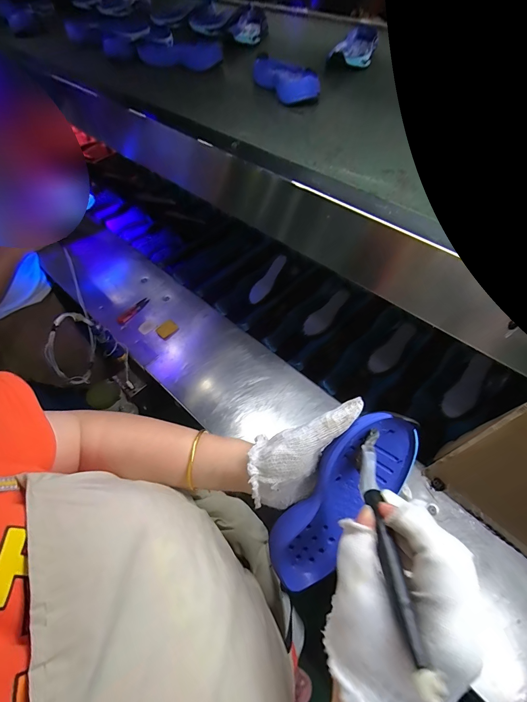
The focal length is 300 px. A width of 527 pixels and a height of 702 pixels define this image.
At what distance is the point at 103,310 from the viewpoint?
2.753ft

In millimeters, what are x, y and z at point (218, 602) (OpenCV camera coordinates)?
(-32, 180, 216)

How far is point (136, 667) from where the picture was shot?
0.503 ft

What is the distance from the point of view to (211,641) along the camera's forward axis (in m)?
0.190

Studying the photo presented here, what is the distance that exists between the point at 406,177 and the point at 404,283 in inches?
11.39

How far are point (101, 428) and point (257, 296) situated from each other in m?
0.662

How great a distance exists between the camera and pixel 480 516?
0.518 metres

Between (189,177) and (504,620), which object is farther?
(189,177)

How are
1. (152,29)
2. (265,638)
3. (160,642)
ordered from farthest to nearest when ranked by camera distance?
1. (152,29)
2. (265,638)
3. (160,642)

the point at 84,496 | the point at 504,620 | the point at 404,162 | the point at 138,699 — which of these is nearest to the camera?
the point at 138,699

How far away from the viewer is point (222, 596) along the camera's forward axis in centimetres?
22.3

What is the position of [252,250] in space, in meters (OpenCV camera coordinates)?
(-0.036, -0.343, 1.031)

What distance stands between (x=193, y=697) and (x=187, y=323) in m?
0.718

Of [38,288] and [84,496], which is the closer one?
[84,496]

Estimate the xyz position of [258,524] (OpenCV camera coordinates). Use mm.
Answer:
(-7, 244, 425)

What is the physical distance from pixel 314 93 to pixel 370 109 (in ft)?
0.323

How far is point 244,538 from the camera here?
401 mm

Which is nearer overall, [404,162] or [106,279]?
[404,162]

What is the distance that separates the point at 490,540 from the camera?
52.5 cm

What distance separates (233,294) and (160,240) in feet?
1.208

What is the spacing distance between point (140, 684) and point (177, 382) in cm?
58.9

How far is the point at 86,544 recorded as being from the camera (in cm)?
17.2

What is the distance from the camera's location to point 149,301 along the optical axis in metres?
0.852
